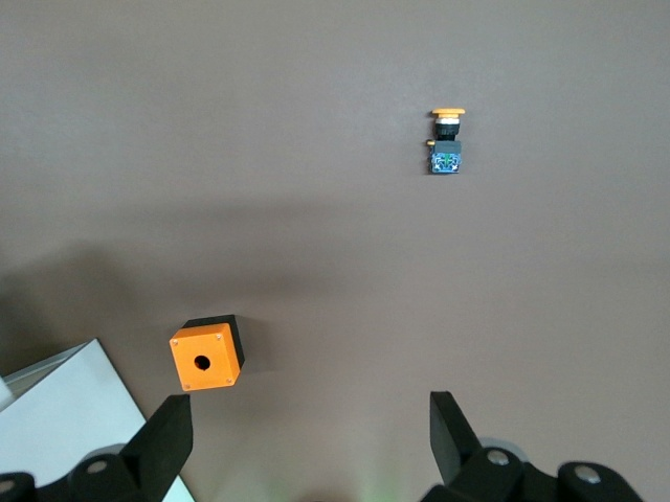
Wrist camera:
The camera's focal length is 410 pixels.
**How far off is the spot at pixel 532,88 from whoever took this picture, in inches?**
~19.4 inches.

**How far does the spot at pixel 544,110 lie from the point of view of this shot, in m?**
~0.499 meters.

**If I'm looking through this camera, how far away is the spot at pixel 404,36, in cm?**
~48.2 centimeters.

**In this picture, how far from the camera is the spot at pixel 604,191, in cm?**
~52.2 centimeters.

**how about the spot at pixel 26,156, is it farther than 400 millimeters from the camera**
Yep.

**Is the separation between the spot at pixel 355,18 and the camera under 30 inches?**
Yep.

